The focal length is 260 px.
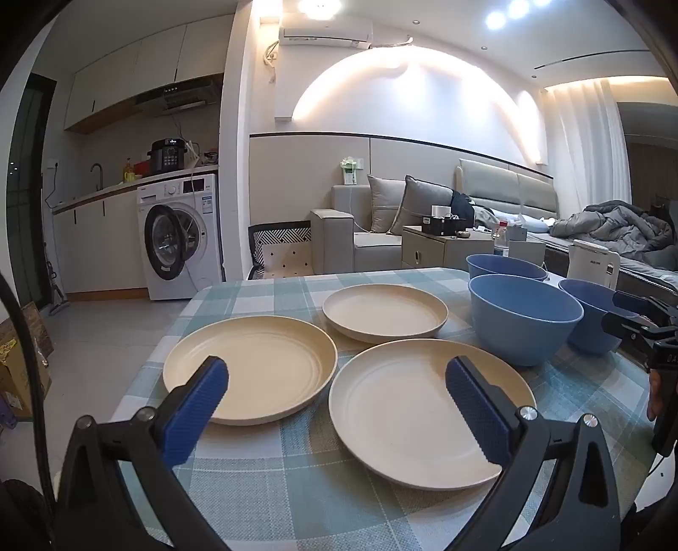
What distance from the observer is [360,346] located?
1.102 ft

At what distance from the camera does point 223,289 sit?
544mm

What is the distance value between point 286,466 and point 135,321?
168.1cm

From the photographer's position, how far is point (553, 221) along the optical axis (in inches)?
86.96

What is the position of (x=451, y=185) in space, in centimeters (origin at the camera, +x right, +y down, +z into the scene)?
(112.9, -94.8, 227.5)

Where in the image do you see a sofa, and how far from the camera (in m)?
(382,229), 1.961 m

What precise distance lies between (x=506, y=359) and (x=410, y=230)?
106.1cm

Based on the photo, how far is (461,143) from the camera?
7.183 ft

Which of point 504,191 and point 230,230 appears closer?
point 230,230

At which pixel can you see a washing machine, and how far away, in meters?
(180,242), 1.260 meters

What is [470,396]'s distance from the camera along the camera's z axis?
0.258ft

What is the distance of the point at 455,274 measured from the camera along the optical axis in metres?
0.64

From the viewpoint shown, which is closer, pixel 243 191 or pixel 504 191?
pixel 243 191

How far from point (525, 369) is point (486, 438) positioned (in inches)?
10.88

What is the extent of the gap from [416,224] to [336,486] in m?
1.79

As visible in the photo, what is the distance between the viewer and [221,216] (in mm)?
1527

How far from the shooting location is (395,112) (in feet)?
6.57

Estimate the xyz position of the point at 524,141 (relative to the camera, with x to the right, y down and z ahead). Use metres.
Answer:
(2.377, -1.773, 2.307)

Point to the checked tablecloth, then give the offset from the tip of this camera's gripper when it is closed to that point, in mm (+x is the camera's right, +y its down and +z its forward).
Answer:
[297, 488], offset (-29, 115, 12)

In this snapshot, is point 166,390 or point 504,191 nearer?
point 166,390
